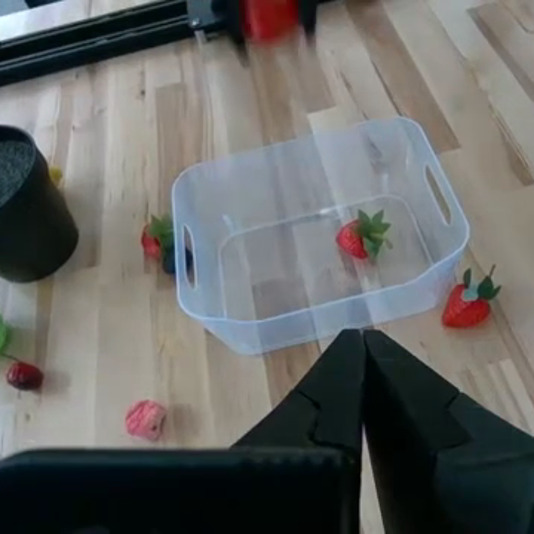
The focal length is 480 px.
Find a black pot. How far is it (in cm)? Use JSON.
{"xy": [20, 244], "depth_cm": 38.5}
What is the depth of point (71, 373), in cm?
37.5
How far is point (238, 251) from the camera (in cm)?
41.8
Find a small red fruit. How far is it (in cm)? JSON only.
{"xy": [22, 376], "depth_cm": 36.3}
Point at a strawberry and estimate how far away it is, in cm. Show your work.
Pixel: (467, 301)
Opposite edges: (453, 288), (489, 304)
Span in pixels = √((489 − 453)² + (304 − 288)²) = 39 px
Actual span ≈ 2.7 cm
Distance from the camera = focal length × actual span ÷ span in pixels = 480 × 2.7 ÷ 39 = 33.2 cm
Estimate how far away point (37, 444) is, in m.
0.348
